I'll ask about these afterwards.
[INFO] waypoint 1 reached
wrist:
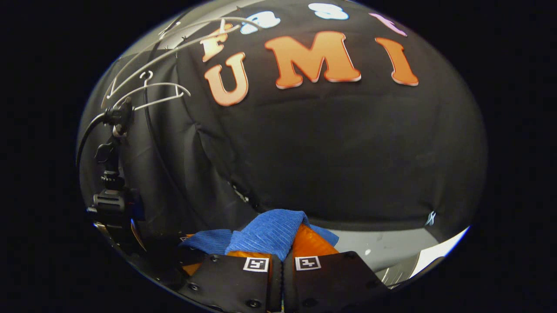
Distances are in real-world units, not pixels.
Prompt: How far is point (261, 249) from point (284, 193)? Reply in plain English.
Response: Estimated: 32.0 in.

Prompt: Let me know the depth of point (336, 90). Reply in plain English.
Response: That's 18.2 in.

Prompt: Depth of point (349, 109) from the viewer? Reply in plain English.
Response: Its depth is about 18.9 in.

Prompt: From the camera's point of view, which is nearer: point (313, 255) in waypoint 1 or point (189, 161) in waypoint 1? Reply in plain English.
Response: That's point (313, 255) in waypoint 1.

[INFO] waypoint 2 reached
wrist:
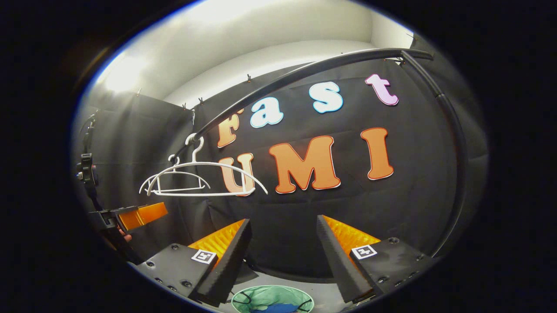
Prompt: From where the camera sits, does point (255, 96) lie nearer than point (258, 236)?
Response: yes

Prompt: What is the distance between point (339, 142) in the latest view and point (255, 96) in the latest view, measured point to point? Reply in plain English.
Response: Roughly 25.0 in in a straight line.

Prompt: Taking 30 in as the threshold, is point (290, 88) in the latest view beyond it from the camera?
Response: yes

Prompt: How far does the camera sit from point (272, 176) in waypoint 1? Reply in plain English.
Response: I'd say 32.8 in.

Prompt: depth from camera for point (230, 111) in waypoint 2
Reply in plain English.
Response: It's 10.2 in away.

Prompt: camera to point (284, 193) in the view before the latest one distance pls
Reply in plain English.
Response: Looks like 34.4 in.

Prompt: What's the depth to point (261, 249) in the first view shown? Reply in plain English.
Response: Approximately 3.2 in.

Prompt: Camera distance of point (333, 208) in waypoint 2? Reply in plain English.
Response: Close to 27.1 in.

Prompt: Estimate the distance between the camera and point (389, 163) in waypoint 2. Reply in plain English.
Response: That's 23.4 in.

